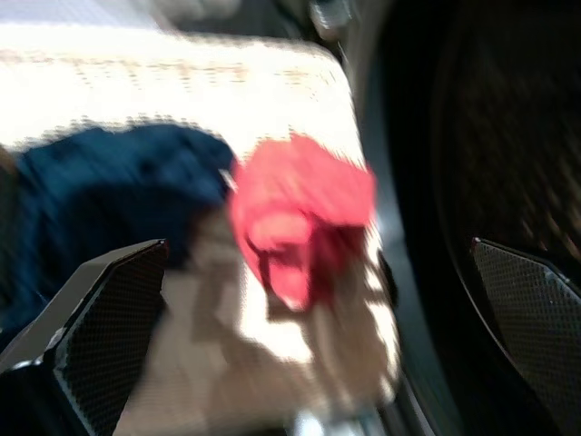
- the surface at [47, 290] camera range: 25.9 cm.
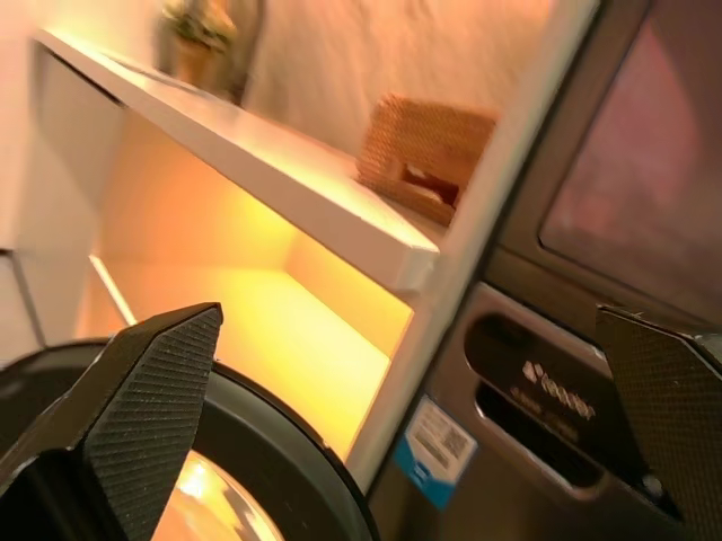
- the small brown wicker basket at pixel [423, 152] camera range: 49.2 cm.
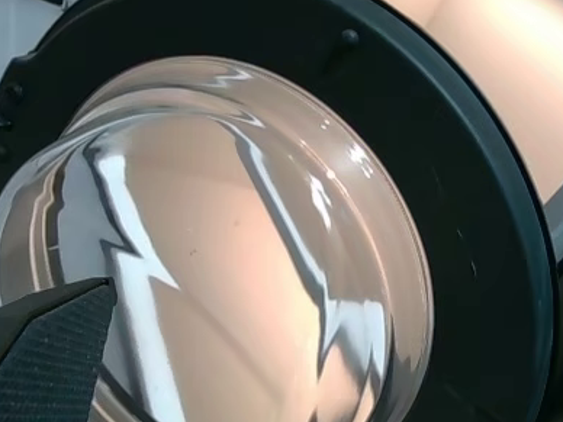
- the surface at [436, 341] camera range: 30.2 cm.
